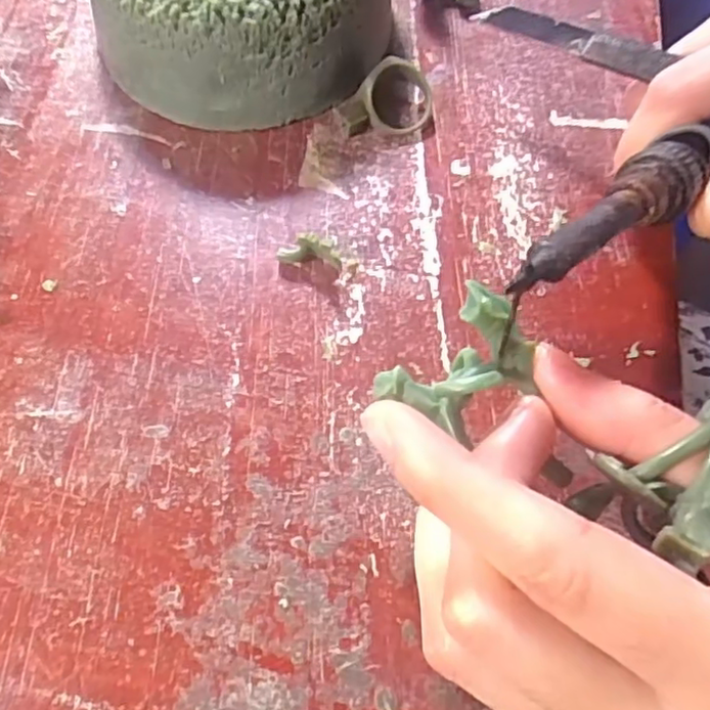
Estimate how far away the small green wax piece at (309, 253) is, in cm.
20.0
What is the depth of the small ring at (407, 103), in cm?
22.1
